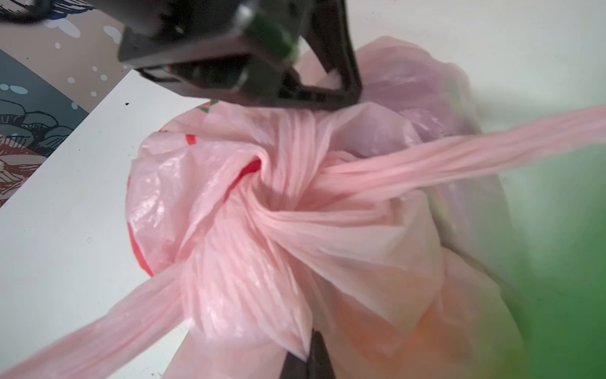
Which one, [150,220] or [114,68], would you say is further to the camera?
[114,68]

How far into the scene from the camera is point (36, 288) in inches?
10.57

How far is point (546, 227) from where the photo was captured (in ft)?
0.596

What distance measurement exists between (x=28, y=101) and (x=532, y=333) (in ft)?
1.963

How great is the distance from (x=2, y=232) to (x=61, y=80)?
20.9 centimetres

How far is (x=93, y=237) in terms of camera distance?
0.277 meters

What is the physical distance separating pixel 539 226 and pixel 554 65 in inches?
5.83

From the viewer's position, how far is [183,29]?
67 millimetres

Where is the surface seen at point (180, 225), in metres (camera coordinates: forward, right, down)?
(0.107, -0.050, 0.014)

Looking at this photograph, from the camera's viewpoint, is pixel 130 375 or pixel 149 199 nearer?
pixel 149 199

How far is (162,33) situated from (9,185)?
50.0cm

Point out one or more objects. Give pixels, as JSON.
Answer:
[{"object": "knot", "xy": [254, 192]}]

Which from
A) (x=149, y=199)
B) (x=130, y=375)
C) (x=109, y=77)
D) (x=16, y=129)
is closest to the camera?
(x=149, y=199)

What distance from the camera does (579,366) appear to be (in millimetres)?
149

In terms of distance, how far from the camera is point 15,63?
34.6 cm

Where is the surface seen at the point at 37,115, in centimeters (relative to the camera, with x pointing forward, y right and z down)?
(38.0, -37.9, -9.9)

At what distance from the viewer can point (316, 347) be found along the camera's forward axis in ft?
0.264

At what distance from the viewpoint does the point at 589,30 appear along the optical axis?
0.776ft
